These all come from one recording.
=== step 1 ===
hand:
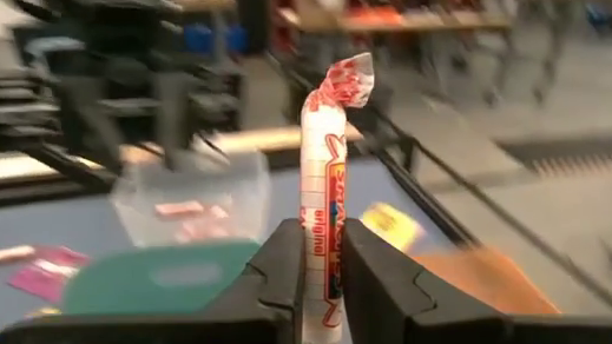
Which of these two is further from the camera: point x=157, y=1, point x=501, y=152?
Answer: point x=501, y=152
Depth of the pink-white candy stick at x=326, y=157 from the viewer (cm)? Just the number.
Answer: 10.3
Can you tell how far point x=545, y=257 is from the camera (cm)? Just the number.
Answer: 174.1
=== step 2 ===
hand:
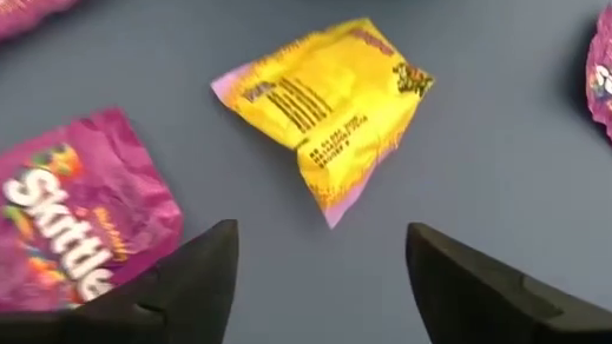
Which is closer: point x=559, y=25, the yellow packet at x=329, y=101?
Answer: yellow packet at x=329, y=101
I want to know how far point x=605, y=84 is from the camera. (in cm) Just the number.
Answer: 21.5
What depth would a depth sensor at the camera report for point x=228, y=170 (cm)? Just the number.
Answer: 15.0
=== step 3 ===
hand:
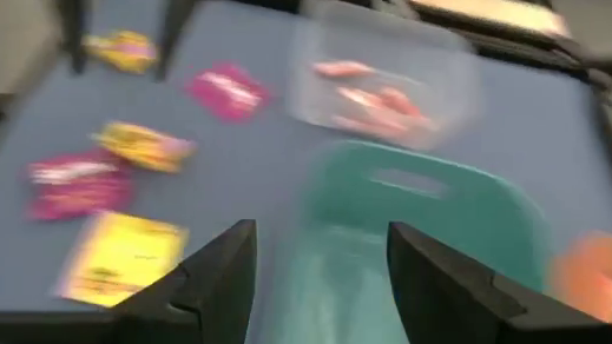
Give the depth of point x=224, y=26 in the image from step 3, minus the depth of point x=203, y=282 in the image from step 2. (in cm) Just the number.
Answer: 44.5
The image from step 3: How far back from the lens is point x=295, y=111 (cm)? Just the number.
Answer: 46.1
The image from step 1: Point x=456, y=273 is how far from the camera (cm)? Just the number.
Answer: 42.2
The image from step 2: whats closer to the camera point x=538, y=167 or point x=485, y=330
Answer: point x=485, y=330
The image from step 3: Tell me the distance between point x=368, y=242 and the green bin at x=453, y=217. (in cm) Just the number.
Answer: 8.5
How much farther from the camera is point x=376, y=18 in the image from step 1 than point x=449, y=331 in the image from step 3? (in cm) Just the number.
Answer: 290.2
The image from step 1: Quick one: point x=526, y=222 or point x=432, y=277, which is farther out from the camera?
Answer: point x=526, y=222
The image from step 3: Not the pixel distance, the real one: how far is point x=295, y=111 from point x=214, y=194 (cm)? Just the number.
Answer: 14.8
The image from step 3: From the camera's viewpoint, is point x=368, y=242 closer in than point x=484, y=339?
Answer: Nope.
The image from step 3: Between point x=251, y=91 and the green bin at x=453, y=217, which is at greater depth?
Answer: point x=251, y=91
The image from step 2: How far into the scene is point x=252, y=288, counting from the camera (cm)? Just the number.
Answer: 14.5
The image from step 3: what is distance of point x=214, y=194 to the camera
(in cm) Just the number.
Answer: 38.2
